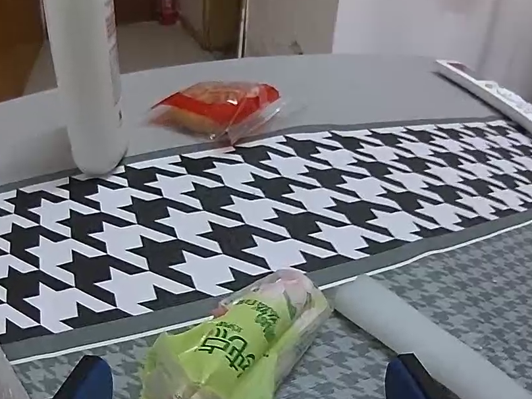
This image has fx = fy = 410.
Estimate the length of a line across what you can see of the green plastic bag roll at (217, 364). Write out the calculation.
Real size ≈ 3.7 cm
Edges: (163, 335), (274, 394)
Size in the image = sqrt((274 - 163)^2 + (394 - 335)^2) = 126 px
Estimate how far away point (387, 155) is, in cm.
26.8
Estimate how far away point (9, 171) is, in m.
0.241
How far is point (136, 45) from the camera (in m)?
2.683
